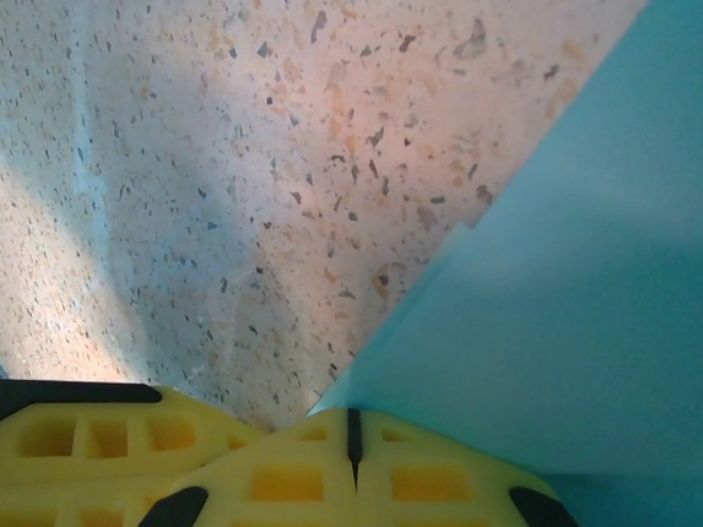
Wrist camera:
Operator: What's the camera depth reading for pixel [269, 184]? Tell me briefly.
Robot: From the viewpoint of this photo, pixel [269, 184] is 9.4 centimeters away.
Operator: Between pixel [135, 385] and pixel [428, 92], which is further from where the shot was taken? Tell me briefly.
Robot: In this photo, of pixel [428, 92] and pixel [135, 385], the more distant one is pixel [135, 385].
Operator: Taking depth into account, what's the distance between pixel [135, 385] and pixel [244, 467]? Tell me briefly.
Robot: Pixel [135, 385] and pixel [244, 467] sit about 5.8 centimeters from each other.
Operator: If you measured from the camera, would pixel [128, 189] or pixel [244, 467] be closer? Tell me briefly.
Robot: Pixel [128, 189] and pixel [244, 467] differ in depth, and the closer of them is pixel [244, 467].
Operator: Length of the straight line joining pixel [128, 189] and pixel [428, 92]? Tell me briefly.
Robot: Between pixel [128, 189] and pixel [428, 92], the distance is 9.7 centimeters.
